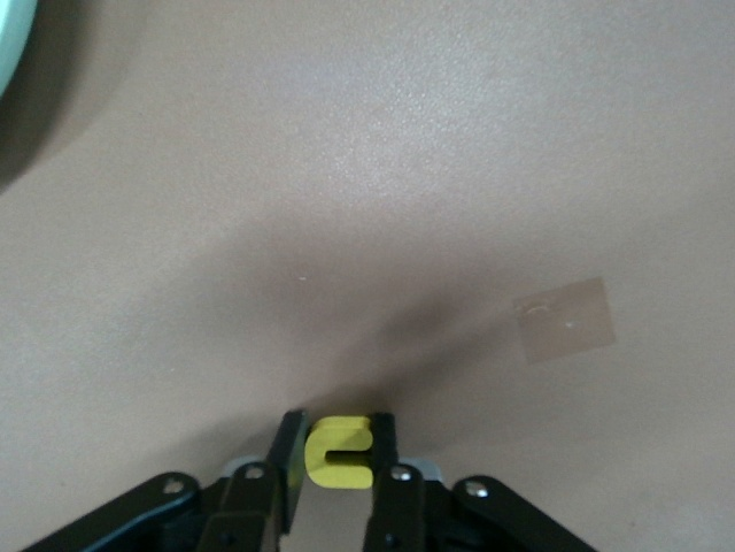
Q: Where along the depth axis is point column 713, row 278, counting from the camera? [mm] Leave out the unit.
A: 143
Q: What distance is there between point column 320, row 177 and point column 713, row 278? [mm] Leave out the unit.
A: 132
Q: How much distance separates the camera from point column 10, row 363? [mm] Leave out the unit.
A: 164
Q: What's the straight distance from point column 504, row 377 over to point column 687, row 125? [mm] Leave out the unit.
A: 98
